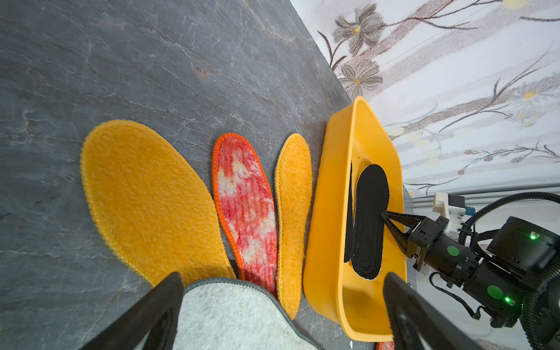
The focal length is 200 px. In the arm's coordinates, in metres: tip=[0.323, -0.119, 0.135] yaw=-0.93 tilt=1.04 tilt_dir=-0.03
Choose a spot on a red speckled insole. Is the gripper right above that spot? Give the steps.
Red speckled insole: at (243, 199)
Spot straight below the gripper: (191, 260)
Gap right in the image: about 0.051 m
Gap up in the image: about 0.054 m
Image right, in the arm's axes = (cos(yaw), sin(yaw)) = (cos(-0.93), sin(-0.93)) = (0.598, -0.802)
Image up, in the arm's axes = (-sin(yaw), cos(yaw)) = (0.802, 0.598)
Move = gap right * image right + gap up * image up = 0.051 * (0.598, -0.802) + 0.054 * (0.802, 0.598) = (0.074, -0.009) m
Goal = tip + move = (0.323, -0.119) + (0.074, -0.009) = (0.397, -0.128) m
Length of the move = sqrt(0.074^2 + (-0.009)^2) = 0.075 m
Lined up (within 0.02 m)? 0.075 >= 0.02, so no
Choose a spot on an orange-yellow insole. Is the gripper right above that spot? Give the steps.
Orange-yellow insole: at (152, 209)
Spot straight below the gripper: (191, 260)
Gap right in the image: about -0.035 m
Gap up in the image: about 0.039 m
Image right, in the arm's axes = (cos(yaw), sin(yaw)) = (cos(-0.93), sin(-0.93)) = (0.598, -0.802)
Image up, in the arm's axes = (-sin(yaw), cos(yaw)) = (0.802, 0.598)
Move = gap right * image right + gap up * image up = -0.035 * (0.598, -0.802) + 0.039 * (0.802, 0.598) = (0.010, 0.051) m
Goal = tip + move = (0.323, -0.119) + (0.010, 0.051) = (0.333, -0.068) m
Length of the move = sqrt(0.010^2 + 0.051^2) = 0.052 m
Lined up (within 0.02 m)? 0.052 >= 0.02, so no
